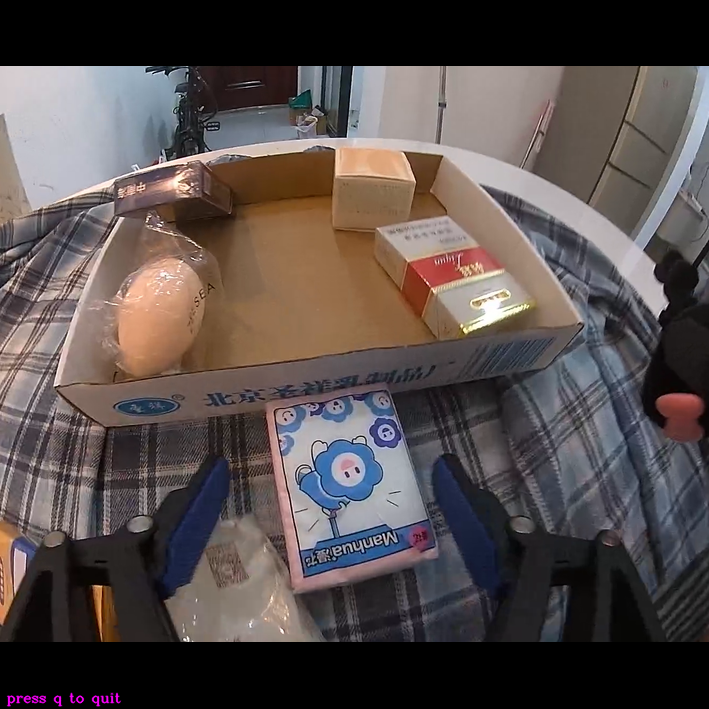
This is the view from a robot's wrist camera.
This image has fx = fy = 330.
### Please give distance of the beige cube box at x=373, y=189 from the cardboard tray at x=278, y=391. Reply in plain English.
The actual distance between the beige cube box at x=373, y=189 and the cardboard tray at x=278, y=391 is close to 13.9 cm.

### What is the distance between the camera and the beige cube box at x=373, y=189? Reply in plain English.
Measured from the camera, the beige cube box at x=373, y=189 is 18.6 cm away.

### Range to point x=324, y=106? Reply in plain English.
Measured from the camera, point x=324, y=106 is 220.4 cm away.

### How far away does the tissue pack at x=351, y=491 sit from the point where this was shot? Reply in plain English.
The tissue pack at x=351, y=491 lies at roughly 10.1 cm from the camera.

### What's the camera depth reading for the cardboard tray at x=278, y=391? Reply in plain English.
The cardboard tray at x=278, y=391 appears at a camera distance of 12.0 cm.

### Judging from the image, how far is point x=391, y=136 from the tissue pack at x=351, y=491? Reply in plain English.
Measured point to point, point x=391, y=136 and the tissue pack at x=351, y=491 are 150.1 cm apart.

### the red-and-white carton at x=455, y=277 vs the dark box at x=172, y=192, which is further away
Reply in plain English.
Comparing the red-and-white carton at x=455, y=277 with the dark box at x=172, y=192, the object at greater depth is the red-and-white carton.

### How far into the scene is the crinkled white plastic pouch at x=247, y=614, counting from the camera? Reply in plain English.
The distance from the camera to the crinkled white plastic pouch at x=247, y=614 is 7.6 cm.

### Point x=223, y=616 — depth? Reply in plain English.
Looking through the camera, point x=223, y=616 is about 7.3 cm away.

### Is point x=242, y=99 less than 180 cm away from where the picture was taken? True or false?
false

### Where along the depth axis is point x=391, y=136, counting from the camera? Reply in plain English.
Point x=391, y=136 is at a depth of 120.9 cm.

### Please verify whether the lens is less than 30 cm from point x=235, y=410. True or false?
true

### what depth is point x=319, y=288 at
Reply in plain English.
In camera coordinates, point x=319, y=288 has a depth of 18.1 cm.

